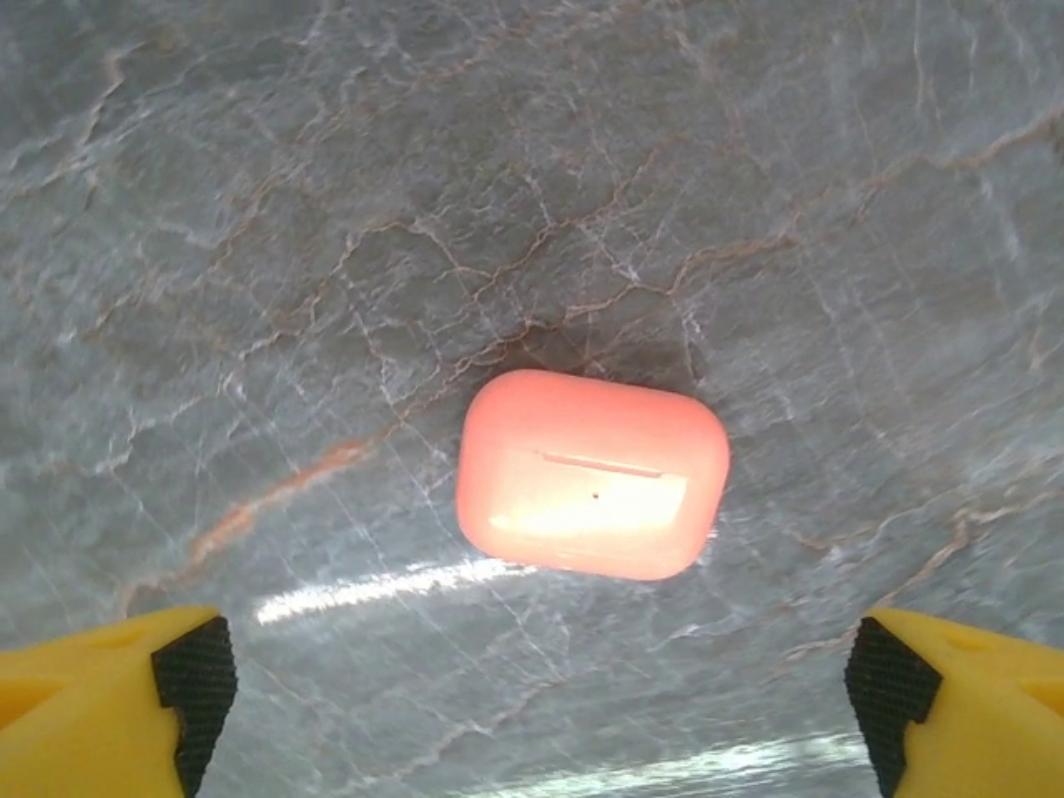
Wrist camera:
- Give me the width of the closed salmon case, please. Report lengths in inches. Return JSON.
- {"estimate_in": 2.3}
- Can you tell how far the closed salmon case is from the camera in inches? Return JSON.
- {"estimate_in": 5.5}
